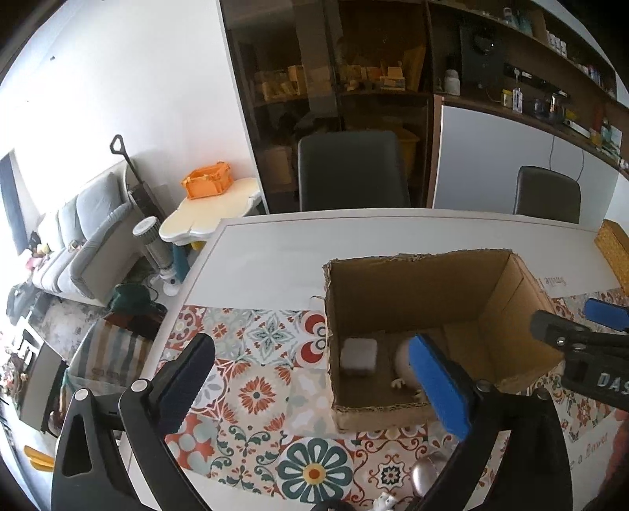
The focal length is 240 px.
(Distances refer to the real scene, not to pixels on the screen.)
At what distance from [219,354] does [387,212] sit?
0.479 metres

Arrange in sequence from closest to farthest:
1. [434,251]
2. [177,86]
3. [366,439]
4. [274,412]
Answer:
[366,439] < [274,412] < [434,251] < [177,86]

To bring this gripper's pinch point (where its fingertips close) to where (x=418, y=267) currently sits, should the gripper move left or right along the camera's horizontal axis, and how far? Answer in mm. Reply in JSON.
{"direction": "right", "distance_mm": 110}

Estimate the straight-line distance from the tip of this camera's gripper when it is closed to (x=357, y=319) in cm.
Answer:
18.0

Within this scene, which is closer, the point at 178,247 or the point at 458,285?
the point at 458,285

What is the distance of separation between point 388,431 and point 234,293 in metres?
0.350

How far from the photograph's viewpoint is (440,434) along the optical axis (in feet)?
0.715

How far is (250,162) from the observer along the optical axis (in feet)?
4.654

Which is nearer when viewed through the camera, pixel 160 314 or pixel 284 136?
pixel 160 314

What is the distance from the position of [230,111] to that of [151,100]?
0.654 m

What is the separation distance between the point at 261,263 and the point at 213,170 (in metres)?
1.191

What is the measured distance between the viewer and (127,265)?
151.7 centimetres

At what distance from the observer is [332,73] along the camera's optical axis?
2.534ft

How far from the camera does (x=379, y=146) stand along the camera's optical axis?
2.484ft

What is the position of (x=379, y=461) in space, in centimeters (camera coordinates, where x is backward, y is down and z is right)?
(-21.2, 23.2, 8.0)

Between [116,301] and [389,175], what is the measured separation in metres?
0.896

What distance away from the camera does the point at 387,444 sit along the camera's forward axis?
0.739 ft

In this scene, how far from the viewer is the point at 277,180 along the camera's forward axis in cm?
120.0

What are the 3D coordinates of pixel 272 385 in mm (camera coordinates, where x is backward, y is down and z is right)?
(-305, 165, -55)

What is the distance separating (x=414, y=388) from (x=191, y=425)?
31.4 cm

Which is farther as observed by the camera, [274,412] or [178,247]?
[178,247]

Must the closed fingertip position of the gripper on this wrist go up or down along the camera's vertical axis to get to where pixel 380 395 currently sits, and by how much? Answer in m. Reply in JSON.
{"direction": "down", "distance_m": 0.126}

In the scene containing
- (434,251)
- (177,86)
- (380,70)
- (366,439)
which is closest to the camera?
(366,439)

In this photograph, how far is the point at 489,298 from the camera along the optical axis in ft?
0.888

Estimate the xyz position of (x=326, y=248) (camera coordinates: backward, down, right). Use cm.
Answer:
(-49.5, -3.8, 2.9)

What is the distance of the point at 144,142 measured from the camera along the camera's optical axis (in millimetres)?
1313

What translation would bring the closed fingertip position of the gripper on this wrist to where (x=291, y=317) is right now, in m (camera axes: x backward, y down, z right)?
(-0.255, 0.046, -0.032)
